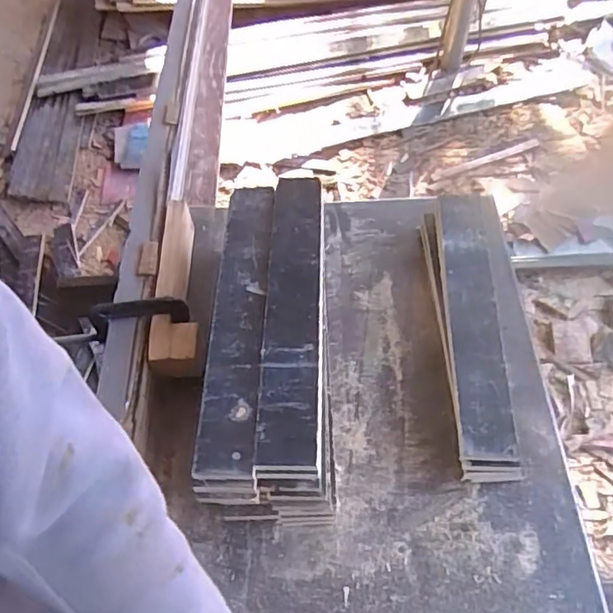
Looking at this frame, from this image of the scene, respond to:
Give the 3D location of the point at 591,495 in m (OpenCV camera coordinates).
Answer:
(0.362, 0.241, 0.727)

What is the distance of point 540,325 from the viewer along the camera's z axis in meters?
0.892

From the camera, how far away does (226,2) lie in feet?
4.600

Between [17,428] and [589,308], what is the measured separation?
2.786ft

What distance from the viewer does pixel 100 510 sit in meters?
0.338

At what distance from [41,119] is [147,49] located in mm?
526

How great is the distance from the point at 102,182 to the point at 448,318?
5.630ft

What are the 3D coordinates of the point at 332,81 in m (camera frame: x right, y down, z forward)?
(0.101, -0.875, 2.276)

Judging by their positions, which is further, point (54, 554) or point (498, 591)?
point (498, 591)

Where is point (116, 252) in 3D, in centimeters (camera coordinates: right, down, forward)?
(-65.4, -18.5, 197.1)

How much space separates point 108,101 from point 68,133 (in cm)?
20.9

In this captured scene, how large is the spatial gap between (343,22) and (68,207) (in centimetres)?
130.6

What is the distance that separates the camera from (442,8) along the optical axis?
2289 mm

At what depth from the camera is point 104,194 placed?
2087 millimetres

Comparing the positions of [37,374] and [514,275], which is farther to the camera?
[514,275]

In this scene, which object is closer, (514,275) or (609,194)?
(514,275)

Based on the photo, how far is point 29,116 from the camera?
2.368m

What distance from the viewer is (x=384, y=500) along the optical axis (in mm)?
675

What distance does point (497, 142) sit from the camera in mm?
2048

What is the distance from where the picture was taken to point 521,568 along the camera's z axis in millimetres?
621

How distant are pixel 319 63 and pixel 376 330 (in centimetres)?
177.6

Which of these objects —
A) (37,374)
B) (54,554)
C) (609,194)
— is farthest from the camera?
(609,194)

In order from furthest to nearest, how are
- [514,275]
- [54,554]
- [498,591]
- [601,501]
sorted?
[514,275]
[601,501]
[498,591]
[54,554]
